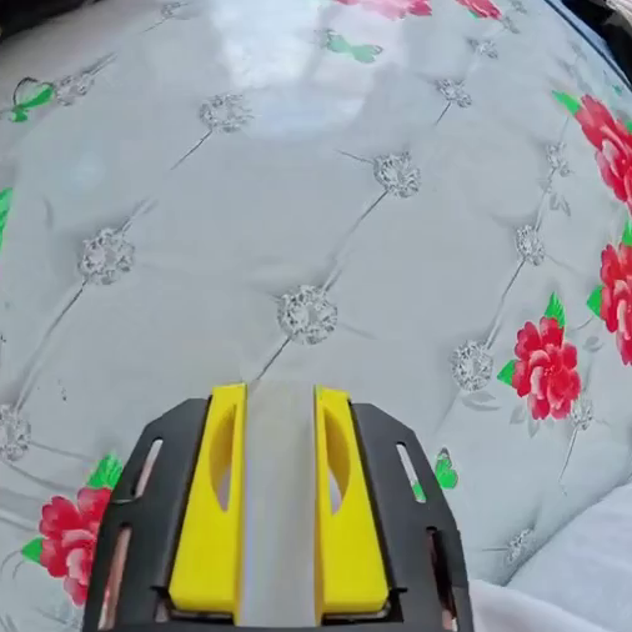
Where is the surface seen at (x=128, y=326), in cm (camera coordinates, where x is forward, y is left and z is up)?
(19.4, 11.3, -0.3)

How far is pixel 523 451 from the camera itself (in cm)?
24.4

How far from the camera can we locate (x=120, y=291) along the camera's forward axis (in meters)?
0.20

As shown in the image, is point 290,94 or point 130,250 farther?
point 290,94

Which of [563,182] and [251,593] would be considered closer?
[251,593]

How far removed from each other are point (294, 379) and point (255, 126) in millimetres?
181

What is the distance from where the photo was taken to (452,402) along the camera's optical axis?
0.774 feet

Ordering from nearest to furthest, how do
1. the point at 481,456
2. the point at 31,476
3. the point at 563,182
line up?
1. the point at 31,476
2. the point at 481,456
3. the point at 563,182

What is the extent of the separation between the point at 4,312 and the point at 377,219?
0.26 metres

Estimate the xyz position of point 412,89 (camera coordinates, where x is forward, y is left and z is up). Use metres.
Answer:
(0.284, -0.088, 0.207)

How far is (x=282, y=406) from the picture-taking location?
20.8 cm

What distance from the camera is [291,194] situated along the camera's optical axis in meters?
0.23

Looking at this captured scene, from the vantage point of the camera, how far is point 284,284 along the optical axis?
22.2 centimetres

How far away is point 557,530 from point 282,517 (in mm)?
259

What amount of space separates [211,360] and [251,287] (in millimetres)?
51

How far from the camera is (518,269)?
274 millimetres

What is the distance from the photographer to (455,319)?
249 millimetres

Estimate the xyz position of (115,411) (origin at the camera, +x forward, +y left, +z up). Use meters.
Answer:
(0.183, 0.120, -0.053)

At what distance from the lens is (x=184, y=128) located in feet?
0.74

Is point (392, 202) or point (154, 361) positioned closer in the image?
point (154, 361)

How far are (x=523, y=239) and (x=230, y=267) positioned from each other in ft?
0.81

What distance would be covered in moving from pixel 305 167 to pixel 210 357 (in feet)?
0.48

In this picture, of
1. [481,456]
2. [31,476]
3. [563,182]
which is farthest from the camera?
[563,182]
